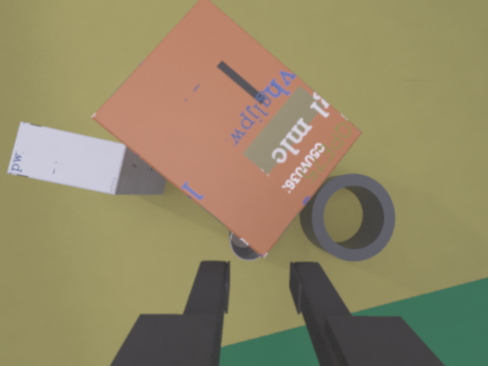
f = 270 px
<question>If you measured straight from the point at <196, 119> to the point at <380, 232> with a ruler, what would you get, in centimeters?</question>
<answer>29.3</answer>
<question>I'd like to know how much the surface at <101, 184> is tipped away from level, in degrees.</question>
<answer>0</answer>
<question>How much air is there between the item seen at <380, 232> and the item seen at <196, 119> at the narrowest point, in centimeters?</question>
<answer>6.1</answer>
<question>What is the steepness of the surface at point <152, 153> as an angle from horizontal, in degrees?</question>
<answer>0</answer>
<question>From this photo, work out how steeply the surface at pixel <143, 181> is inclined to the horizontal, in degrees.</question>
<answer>90</answer>
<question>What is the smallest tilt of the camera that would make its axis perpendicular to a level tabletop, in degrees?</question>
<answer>6</answer>
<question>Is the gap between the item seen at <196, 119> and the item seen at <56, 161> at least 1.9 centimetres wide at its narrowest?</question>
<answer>no</answer>
